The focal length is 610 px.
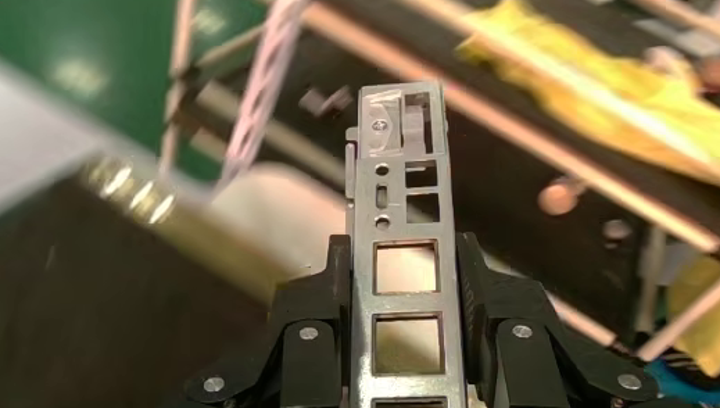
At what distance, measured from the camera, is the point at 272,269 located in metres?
0.507

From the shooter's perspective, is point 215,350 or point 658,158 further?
point 658,158

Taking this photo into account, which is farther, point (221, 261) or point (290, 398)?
point (221, 261)

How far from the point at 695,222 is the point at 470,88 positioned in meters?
0.409

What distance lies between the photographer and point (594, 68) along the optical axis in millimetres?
1025

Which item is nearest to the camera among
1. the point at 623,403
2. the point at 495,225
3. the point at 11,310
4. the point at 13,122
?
the point at 623,403

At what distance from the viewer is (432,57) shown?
1.011 meters

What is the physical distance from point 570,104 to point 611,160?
110 millimetres

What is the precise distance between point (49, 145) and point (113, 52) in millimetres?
973

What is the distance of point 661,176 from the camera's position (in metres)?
0.951

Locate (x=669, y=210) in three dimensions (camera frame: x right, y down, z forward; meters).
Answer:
(0.483, 0.010, 0.935)

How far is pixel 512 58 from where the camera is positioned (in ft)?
3.274

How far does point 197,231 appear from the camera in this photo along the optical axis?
1.665ft

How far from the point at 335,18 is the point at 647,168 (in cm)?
56.9

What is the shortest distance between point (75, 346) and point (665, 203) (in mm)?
859

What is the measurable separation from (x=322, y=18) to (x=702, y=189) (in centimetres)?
68.5

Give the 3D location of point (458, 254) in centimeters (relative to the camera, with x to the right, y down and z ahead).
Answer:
(2.5, 1.3, 15.5)

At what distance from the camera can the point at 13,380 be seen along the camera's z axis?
37.7cm

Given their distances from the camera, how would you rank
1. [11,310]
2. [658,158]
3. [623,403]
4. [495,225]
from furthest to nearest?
[495,225] > [658,158] > [11,310] > [623,403]

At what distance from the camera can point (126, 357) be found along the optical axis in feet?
1.368

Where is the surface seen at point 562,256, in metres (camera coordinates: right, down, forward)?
(0.448, 0.116, 1.323)

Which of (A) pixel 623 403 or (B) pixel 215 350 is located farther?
(B) pixel 215 350

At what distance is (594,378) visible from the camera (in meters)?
0.105
